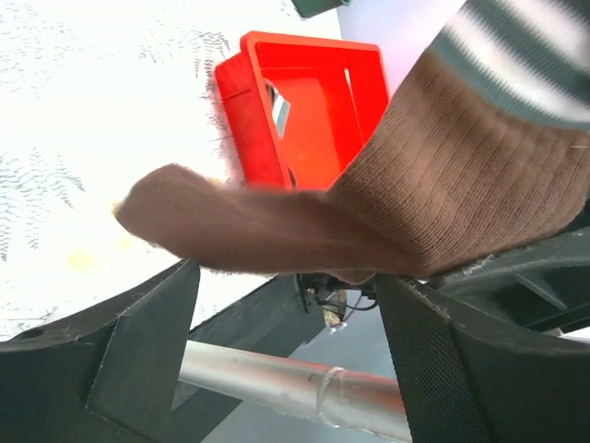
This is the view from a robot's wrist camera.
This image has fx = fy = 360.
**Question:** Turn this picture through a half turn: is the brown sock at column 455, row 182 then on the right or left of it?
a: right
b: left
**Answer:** b

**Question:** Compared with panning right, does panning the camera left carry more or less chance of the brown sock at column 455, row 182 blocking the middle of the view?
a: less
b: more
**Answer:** a

